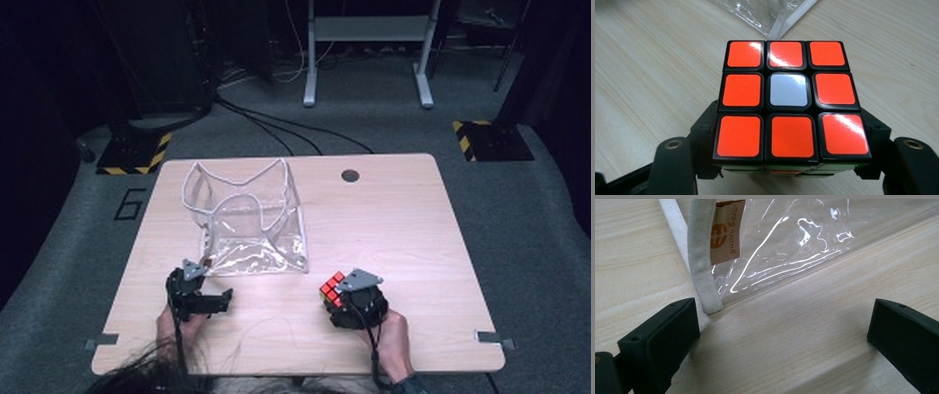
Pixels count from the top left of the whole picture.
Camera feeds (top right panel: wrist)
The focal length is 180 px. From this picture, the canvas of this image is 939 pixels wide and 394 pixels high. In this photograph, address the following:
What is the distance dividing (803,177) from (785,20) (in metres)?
0.161

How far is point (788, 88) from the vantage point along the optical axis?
0.071 meters

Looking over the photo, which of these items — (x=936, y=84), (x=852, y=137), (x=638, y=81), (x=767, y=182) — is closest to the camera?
(x=852, y=137)

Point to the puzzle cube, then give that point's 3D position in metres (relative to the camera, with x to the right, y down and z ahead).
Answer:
[789,99], at (0.009, 0.001, 0.069)

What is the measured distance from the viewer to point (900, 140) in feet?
0.212

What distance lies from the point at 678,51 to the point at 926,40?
0.924ft

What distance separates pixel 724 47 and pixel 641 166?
0.398ft

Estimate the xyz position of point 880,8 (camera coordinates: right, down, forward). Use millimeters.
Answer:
(152, -118, 233)

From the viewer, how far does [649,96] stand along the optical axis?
5.72 inches

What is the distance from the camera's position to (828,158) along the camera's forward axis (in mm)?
58

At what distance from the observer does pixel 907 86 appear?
0.569ft

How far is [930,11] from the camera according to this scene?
240mm

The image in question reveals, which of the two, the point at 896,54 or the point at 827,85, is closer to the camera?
the point at 827,85

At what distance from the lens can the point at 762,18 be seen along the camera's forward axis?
8.03 inches

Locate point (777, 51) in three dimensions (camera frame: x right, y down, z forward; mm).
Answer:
(5, -21, 81)

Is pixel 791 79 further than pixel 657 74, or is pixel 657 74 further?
pixel 657 74

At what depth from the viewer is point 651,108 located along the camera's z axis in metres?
0.140

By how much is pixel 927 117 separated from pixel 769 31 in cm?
17.3
